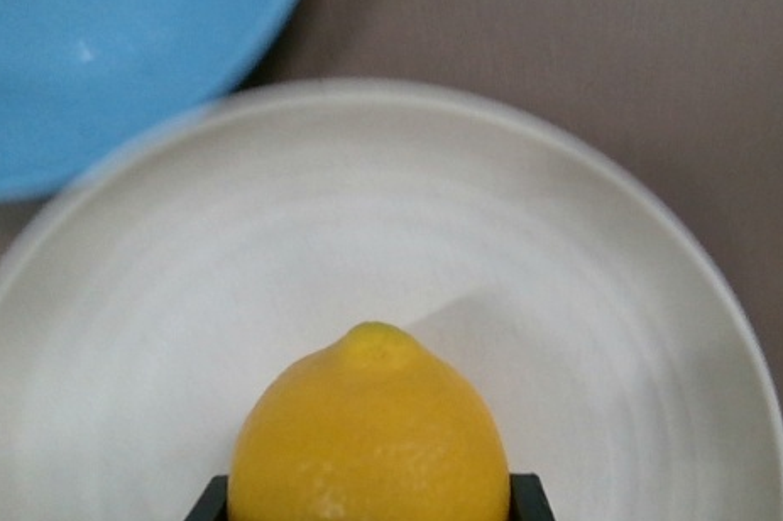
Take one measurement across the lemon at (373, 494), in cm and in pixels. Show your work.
Real span ≈ 5.9 cm
Edge pixels: (227, 494), (509, 494)
Apparent span = 509 - 227 = 282 px
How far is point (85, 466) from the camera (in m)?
0.186
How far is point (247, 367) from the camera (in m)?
0.191
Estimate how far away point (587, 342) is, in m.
0.180
